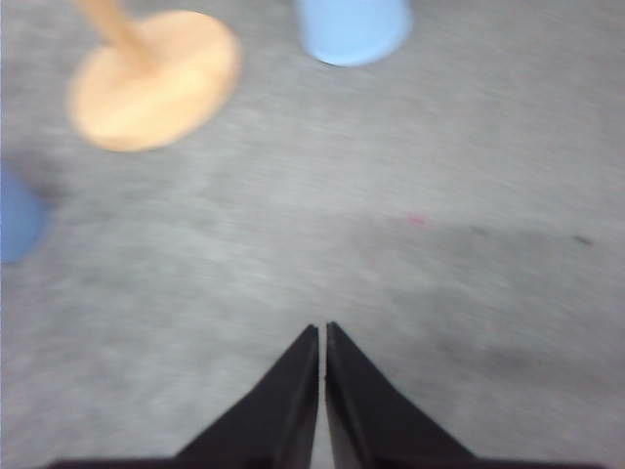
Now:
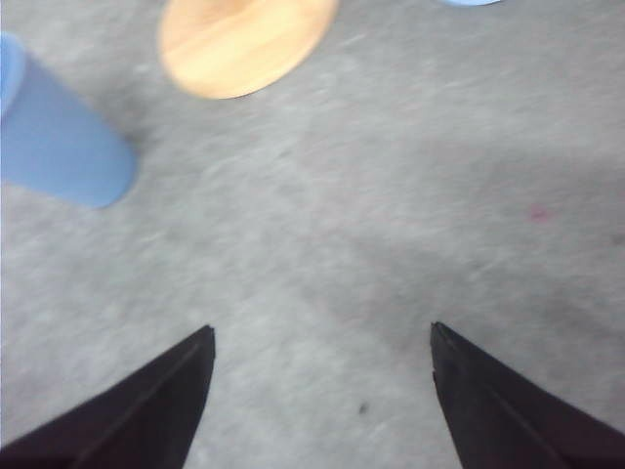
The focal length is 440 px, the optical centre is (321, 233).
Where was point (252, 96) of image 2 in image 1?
[164, 146]
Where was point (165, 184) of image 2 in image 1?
[79, 232]
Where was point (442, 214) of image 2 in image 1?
[339, 231]
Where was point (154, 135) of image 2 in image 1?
[67, 189]
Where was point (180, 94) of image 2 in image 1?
[94, 150]
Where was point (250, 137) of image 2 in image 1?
[163, 182]
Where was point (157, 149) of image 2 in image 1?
[71, 200]
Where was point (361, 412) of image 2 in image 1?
hidden
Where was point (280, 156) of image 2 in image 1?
[193, 196]
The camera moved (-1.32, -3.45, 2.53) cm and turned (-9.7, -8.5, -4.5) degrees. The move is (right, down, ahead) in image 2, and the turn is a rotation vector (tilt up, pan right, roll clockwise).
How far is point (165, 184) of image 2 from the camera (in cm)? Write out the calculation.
In image 1: (79, 232)
Lens distortion: small
Without the rotation = (79, 232) rotated by (9.7, 8.5, 4.5) degrees = (158, 144)
Disparity in y = 144 − 184 = -40 px
Pixels from centre = 144 − 233 = -89 px
Depth = (focal length × move down − pixels from centre × move ahead) ÷ disparity = (440 × (-3.45) − (-89) × 2.53) ÷ (-40) = (-1518 − (-225.17)) ÷ (-40) = -1292.83 ÷ (-40) = 32.3 cm
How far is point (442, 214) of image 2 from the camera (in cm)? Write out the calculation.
In image 1: (339, 231)
Lens distortion: small
Without the rotation = (339, 231) rotated by (9.7, 8.5, 4.5) degrees = (409, 159)
Disparity in y = 159 − 214 = -55 px
Pixels from centre = 159 − 233 = -74 px
Depth = (focal length × move down − pixels from centre × move ahead) ÷ disparity = (440 × (-3.45) − (-74) × 2.53) ÷ (-55) = (-1518 − (-187.22)) ÷ (-55) = -1330.78 ÷ (-55) = 24.2 cm
